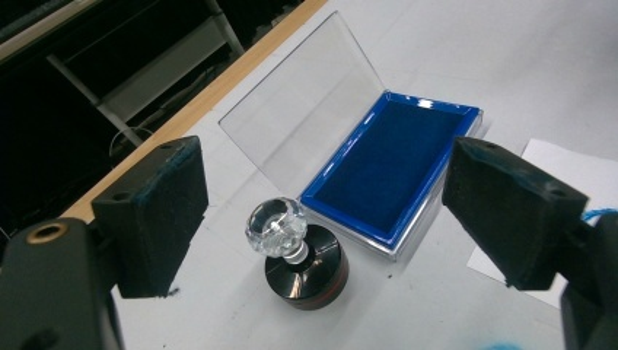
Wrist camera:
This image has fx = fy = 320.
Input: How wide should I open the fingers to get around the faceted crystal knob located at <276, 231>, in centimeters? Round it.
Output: 3 cm or so.
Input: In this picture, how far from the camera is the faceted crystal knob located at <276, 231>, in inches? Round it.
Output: The camera is 7 in from the faceted crystal knob located at <276, 231>.
